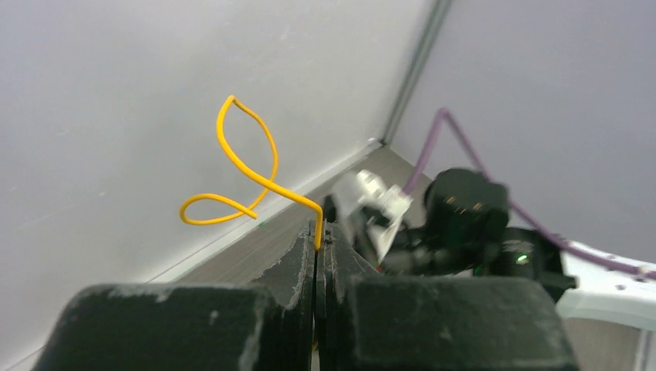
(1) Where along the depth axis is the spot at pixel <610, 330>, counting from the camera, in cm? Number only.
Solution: 69.4
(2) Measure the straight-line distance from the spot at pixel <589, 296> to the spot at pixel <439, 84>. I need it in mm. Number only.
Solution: 630
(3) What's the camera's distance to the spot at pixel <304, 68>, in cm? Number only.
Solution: 55.3
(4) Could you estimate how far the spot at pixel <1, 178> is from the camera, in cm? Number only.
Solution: 32.1
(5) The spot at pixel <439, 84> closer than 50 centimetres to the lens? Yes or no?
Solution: No.
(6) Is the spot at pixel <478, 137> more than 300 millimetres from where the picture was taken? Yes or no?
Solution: Yes.
